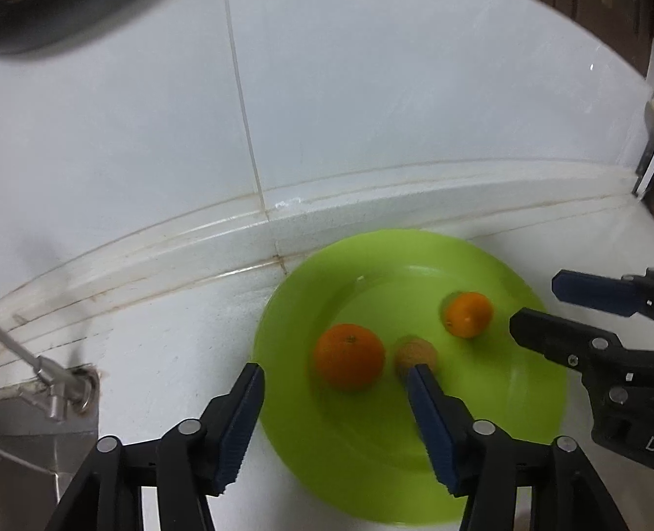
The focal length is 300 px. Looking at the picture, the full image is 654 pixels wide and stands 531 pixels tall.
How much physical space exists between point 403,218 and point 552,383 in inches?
7.51

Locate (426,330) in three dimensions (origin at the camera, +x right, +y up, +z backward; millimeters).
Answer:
(71, -46, -203)

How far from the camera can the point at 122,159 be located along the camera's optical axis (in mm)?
168

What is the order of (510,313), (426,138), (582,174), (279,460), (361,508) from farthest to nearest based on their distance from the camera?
(582,174)
(426,138)
(510,313)
(279,460)
(361,508)

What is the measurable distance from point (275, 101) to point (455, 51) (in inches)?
5.67

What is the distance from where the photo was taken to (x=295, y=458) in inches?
5.42

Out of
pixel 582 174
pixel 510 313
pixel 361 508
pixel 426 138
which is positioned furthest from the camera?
pixel 582 174

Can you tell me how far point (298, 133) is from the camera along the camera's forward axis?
0.665 feet

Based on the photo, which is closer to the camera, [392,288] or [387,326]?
[387,326]

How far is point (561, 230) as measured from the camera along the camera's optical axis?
0.931 feet

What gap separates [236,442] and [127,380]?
0.177m

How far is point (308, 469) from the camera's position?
5.25 inches

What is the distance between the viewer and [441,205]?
0.898 feet

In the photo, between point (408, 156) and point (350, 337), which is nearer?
point (350, 337)

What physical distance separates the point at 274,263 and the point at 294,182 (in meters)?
0.073

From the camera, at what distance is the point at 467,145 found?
24.6 centimetres

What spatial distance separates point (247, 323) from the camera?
22.2cm

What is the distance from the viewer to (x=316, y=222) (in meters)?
0.249

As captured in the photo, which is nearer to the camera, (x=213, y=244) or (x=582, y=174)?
(x=213, y=244)

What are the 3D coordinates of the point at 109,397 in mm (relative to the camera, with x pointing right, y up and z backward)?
(-178, -101, -179)

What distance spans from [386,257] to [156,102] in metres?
0.208

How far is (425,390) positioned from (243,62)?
0.202 m

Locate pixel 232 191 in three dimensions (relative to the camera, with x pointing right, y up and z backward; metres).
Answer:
(-0.073, 0.058, -0.221)
